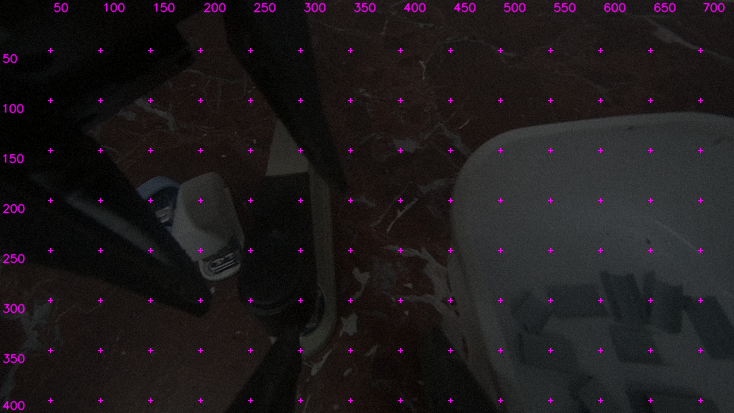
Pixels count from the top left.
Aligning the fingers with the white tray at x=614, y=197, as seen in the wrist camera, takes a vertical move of 0.2 inches up.
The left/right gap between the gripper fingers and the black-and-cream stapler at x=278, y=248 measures 1.2 inches left.
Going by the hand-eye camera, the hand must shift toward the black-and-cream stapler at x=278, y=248 up.
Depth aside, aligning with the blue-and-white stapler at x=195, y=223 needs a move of 3.2 inches left and 0.2 inches up.
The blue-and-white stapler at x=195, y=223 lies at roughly 5.6 inches from the camera.
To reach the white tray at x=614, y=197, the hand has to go right.
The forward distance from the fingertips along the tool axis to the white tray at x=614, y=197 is 3.2 inches.
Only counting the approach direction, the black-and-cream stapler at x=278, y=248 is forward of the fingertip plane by 1.1 inches.
